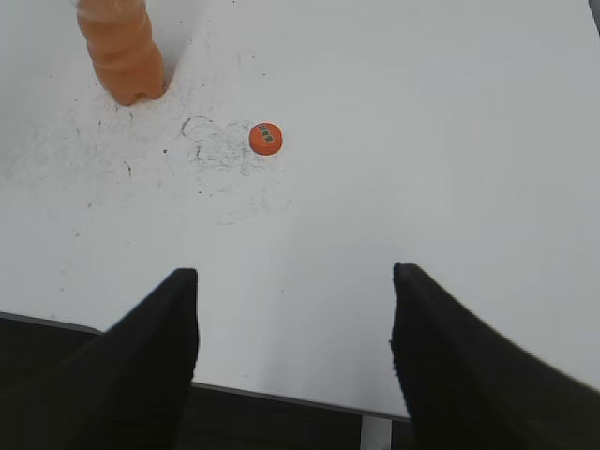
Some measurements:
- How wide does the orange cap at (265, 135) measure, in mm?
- 28 millimetres.
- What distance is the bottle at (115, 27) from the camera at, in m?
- 0.354 metres.
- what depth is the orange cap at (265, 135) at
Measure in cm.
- 40.4 centimetres.
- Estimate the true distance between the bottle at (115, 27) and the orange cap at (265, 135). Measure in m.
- 0.142 metres.
